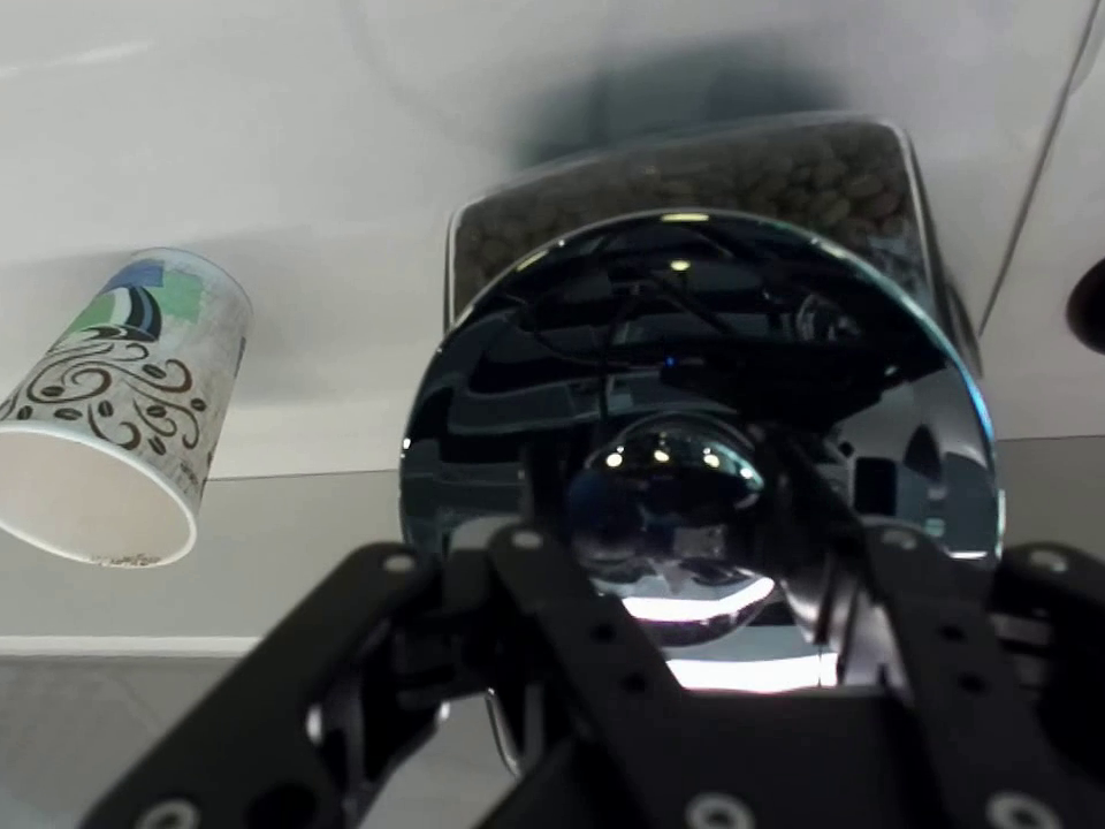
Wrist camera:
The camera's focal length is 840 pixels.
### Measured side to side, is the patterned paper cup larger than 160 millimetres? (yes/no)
No.

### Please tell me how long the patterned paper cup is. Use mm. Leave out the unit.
130

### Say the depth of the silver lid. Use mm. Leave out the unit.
175

